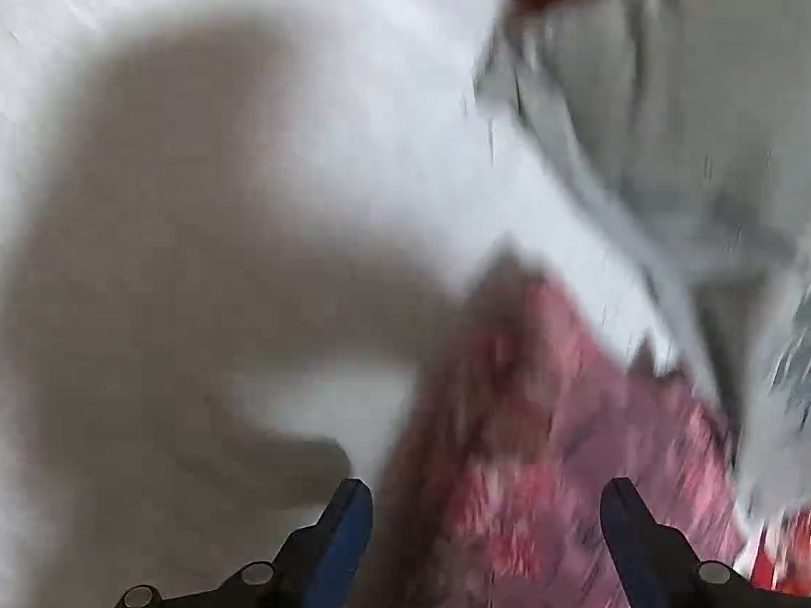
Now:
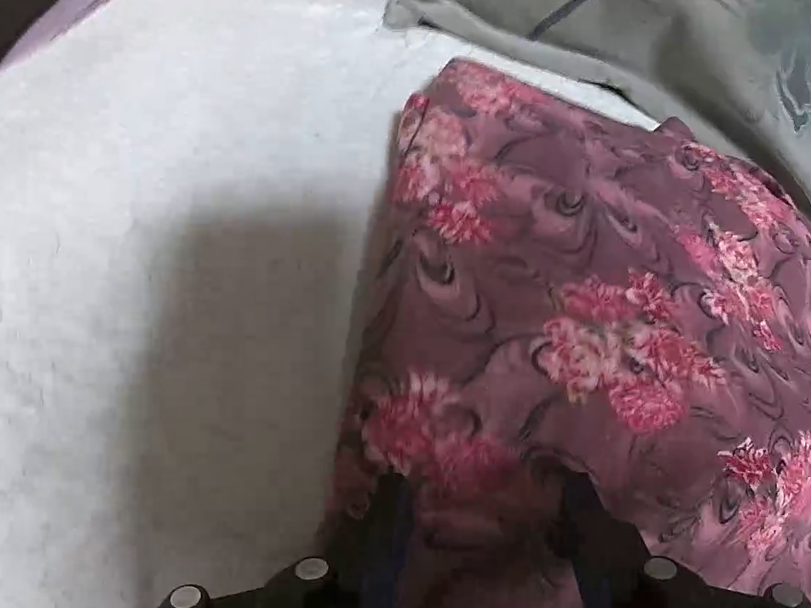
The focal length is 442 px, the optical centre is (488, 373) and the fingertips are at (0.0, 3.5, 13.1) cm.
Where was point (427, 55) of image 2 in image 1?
[503, 185]
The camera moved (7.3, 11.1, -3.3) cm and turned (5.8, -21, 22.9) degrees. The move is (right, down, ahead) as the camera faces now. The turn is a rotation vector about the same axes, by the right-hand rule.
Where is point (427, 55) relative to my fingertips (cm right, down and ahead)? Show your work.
Match in image 1: (503, 185)
Lens distortion: noticeable, but triangulation still works here
Without the rotation = (503, 185) rotated by (-5.8, 21, -22.9) degrees = (597, 204)
Shift in x = 597 - 427 = 170 px
Pixels from centre = 597 - 488 = 109 px
Depth = (focal length * move right - pixels from centre * move ahead) / shift = (442 * 7.3 - 109 * (-3.3)) / 170 = (3226.6 - (-359.7)) / 170 = 3586.3 / 170 = 21.1 cm
Right of the camera ~ -3.7 cm
Down from the camera ~ -18.9 cm
Offset = (right, down, depth) - fingertips = (-3.7, -18.9, 21.1) - (0.0, 3.5, 13.1) = (-3.7, -22.4, 8.0) cm
Between the fingers? no
